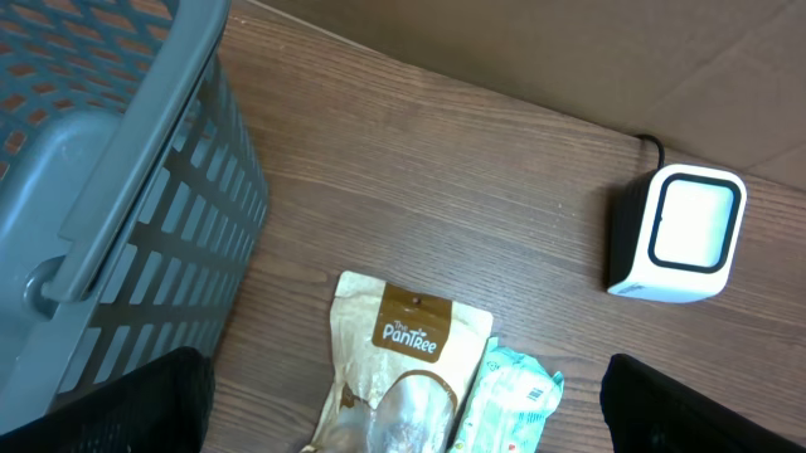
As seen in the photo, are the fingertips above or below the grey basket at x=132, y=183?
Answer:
below
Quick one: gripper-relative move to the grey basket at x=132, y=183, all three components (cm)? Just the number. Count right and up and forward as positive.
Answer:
(-9.8, 2.2, 6.9)
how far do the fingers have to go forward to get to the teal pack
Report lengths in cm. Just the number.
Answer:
19.7
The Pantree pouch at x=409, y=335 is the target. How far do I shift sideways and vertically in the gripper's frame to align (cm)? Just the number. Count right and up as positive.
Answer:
(0.5, -17.7)
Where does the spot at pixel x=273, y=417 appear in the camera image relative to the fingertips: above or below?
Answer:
below
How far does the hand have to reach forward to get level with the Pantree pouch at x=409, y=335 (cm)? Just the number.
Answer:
21.7
